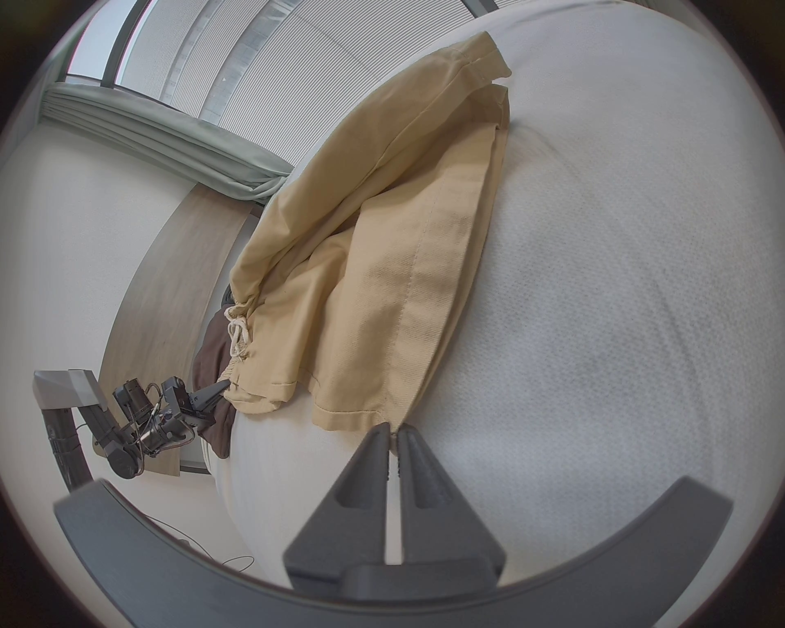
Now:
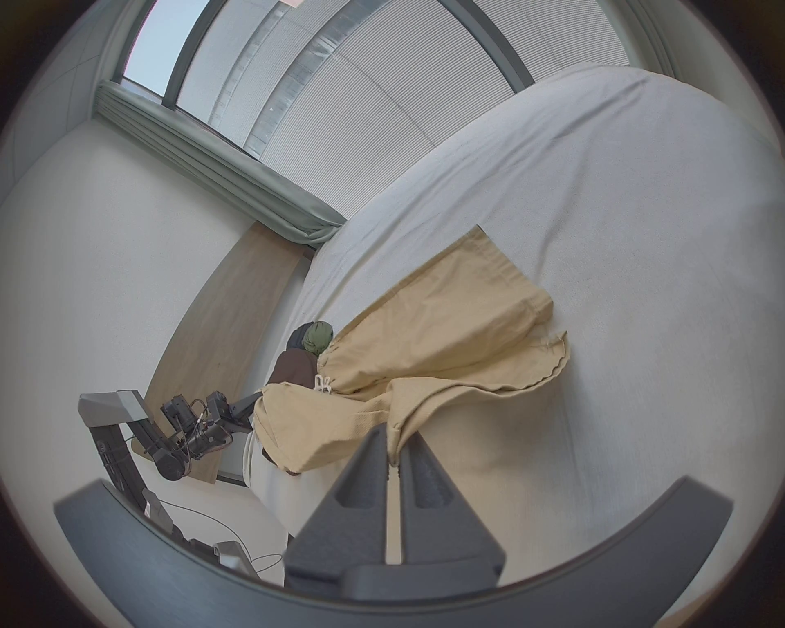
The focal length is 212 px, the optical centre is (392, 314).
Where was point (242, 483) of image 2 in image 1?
[206, 471]
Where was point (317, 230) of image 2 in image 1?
[263, 183]
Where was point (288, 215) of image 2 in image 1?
[229, 170]
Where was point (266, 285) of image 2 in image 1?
[210, 249]
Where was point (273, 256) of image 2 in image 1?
[217, 218]
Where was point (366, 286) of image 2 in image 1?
hidden
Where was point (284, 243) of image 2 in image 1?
[229, 203]
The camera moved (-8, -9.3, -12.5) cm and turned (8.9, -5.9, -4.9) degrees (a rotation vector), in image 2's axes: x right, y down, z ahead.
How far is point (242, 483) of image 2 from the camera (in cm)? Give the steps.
In image 1: (206, 471)
Lens distortion: too large to triangulate
Estimated depth ≈ 63.3 cm
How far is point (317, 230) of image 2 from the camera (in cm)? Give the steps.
In image 1: (263, 183)
Lens distortion: too large to triangulate
Estimated depth ≈ 130.6 cm
